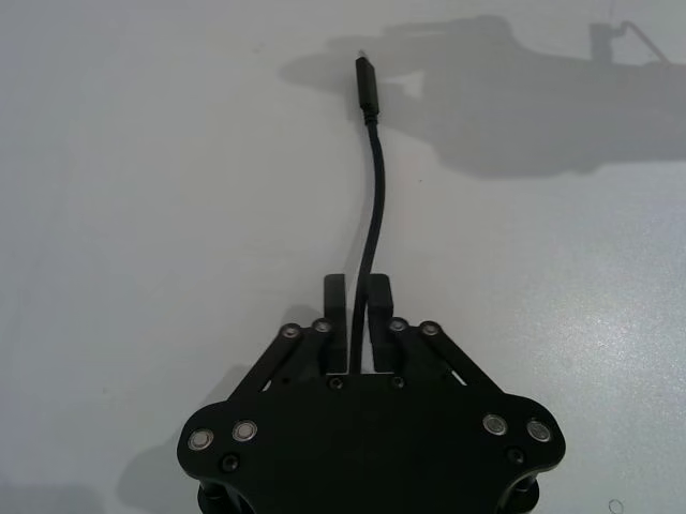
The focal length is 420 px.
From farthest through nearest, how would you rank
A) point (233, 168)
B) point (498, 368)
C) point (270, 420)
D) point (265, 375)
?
point (233, 168) > point (498, 368) > point (265, 375) > point (270, 420)

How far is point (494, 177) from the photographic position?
0.22 metres

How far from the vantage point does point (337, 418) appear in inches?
4.32

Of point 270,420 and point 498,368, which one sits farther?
point 498,368

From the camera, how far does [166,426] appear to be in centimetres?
17.9

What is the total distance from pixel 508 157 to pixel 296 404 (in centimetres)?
17.6

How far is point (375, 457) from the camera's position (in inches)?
3.92

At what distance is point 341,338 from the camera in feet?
0.51

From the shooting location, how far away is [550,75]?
0.24 m

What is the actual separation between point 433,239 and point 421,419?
114 mm

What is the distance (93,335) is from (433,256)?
16.6cm

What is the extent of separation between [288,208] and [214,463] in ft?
0.47

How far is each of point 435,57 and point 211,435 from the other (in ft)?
0.77

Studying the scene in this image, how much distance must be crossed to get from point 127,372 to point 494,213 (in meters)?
0.19

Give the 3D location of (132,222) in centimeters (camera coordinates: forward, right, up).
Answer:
(22.5, -11.2, 2.0)

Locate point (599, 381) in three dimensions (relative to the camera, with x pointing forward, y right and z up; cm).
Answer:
(17.7, 10.9, -5.2)

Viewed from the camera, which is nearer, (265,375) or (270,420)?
(270,420)

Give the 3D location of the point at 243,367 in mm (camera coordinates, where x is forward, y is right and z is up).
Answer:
(192, -45, -50)

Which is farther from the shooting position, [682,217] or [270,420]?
[682,217]

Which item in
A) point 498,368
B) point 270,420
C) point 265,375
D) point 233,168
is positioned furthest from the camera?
point 233,168

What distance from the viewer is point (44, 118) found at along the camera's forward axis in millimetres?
244

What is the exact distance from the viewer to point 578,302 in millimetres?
192

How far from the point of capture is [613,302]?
0.627 feet
